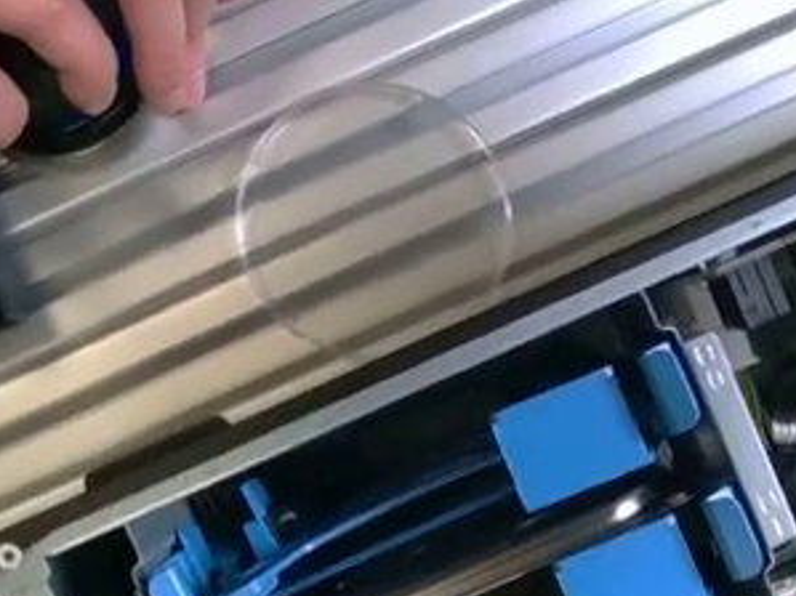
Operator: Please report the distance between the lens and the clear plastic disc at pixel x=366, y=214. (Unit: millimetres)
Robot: around 363mm
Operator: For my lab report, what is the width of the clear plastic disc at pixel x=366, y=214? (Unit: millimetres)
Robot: around 94mm
